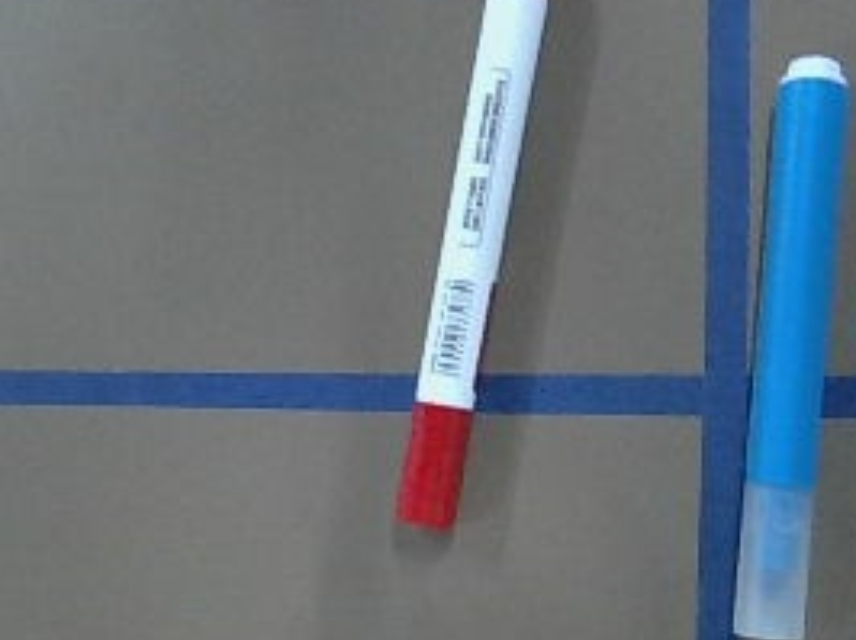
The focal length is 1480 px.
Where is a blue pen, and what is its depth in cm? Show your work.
Position in the image: (793, 342)
Edge pixels: (766, 637), (815, 57)
Span in the image = sqrt((815 - 766)**2 + (637 - 57)**2) = 582 px
True span ~ 13.3 cm
Distance from the camera = focal length * true span / span in the image = 1480 * 13.3 / 582 = 33.8 cm
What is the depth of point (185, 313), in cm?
42.1
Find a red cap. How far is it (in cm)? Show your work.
Position in the image: (432, 464)
Edge pixels: (424, 524), (444, 407)
Span in the image = sqrt((444 - 424)**2 + (524 - 407)**2) = 119 px
True span ~ 3.0 cm
Distance from the camera = focal length * true span / span in the image = 1480 * 3.0 / 119 = 37.3 cm
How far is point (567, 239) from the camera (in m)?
0.374
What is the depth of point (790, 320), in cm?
33.6
